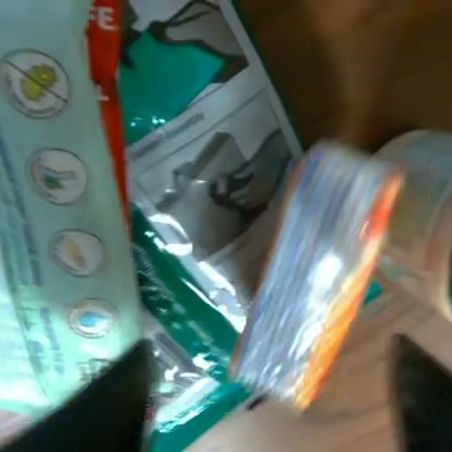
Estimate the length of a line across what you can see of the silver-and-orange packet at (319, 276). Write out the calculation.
Actual size ≈ 2.9 cm
Edges: (268, 260), (364, 291)
Size in pixels = √((364 − 268)² + (291 − 260)²) = 101 px
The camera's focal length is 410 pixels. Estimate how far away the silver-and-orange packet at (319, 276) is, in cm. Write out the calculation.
Distance = focal length × actual size / size in pixels = 410 × 2.9 / 101 = 11.8 cm
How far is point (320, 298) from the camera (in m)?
0.118
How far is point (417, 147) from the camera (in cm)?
16.1
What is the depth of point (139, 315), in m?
0.115
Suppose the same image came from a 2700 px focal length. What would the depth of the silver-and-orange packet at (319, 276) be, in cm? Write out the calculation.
Distance = focal length × actual size / size in pixels = 2700 × 2.9 / 101 = 77.5 cm
